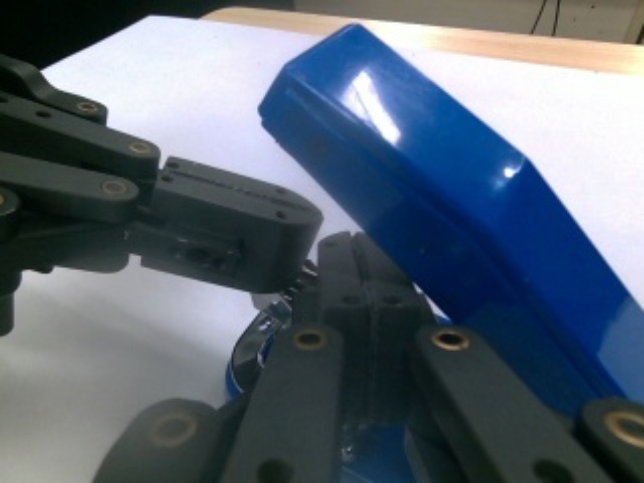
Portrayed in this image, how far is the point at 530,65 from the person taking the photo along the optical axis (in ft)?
0.894

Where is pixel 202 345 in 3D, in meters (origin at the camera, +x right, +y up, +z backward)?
(-0.042, -0.036, -0.153)

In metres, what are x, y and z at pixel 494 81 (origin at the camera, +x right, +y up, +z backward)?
(0.103, 0.096, -0.262)

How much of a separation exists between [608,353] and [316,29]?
0.396 m

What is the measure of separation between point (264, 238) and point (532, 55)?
0.316 metres

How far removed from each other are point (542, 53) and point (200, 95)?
254 millimetres

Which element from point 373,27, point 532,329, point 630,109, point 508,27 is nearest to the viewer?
point 532,329

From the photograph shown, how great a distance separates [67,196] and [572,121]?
233 mm

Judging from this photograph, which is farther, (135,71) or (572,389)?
(135,71)

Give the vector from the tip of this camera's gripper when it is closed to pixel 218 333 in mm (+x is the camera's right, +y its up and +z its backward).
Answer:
(-44, -26, -43)

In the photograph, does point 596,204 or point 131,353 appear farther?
point 596,204

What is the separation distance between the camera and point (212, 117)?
26.9 cm

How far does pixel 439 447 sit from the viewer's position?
65mm

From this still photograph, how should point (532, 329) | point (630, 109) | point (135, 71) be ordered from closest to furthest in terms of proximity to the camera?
point (532, 329)
point (630, 109)
point (135, 71)

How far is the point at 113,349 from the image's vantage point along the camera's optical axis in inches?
6.13

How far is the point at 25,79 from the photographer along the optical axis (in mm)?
112

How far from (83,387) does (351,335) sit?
0.383 feet

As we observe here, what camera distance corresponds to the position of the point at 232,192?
0.106 m

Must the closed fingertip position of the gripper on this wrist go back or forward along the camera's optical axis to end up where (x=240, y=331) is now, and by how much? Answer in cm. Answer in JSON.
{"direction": "forward", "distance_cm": 4.3}

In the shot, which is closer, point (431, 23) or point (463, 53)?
point (463, 53)

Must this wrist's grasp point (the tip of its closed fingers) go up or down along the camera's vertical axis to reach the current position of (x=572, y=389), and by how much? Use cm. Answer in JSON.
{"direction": "down", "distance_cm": 1.8}

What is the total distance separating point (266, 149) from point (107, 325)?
12.1 cm

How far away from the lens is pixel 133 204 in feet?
0.300

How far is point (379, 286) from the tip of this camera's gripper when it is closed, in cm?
3.4

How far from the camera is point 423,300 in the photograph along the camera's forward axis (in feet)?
0.250

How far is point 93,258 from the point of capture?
9.2 centimetres

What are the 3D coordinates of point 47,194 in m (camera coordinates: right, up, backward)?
(-0.052, 0.009, -0.082)
